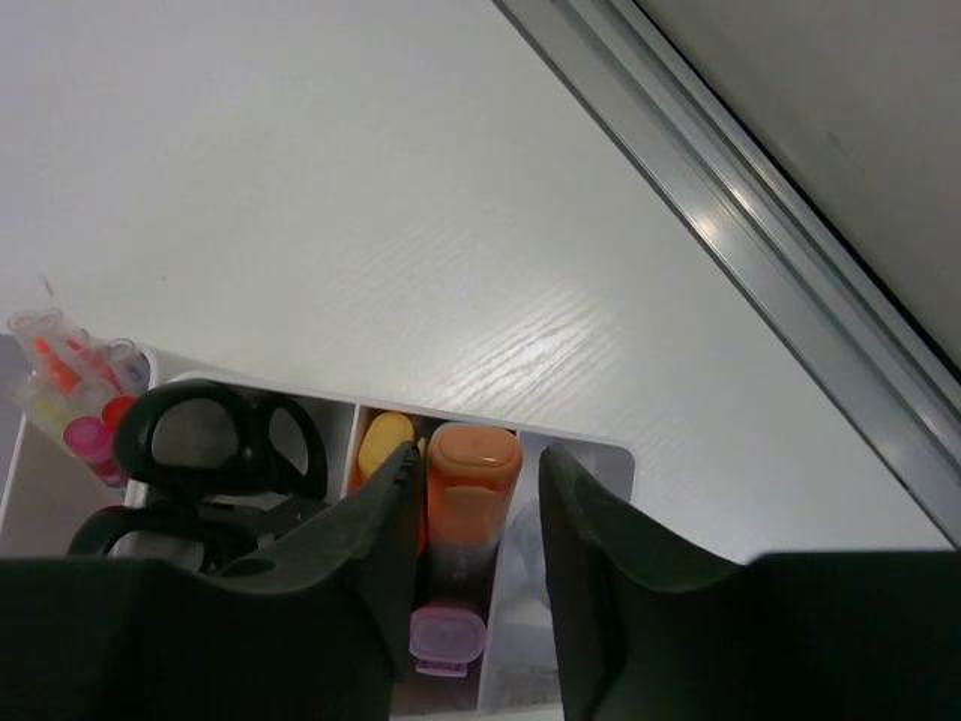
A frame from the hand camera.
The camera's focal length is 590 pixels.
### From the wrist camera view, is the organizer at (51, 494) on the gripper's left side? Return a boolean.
true

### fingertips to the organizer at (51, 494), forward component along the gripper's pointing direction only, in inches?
0.4 inches

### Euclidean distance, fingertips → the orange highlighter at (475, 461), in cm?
2.0 centimeters

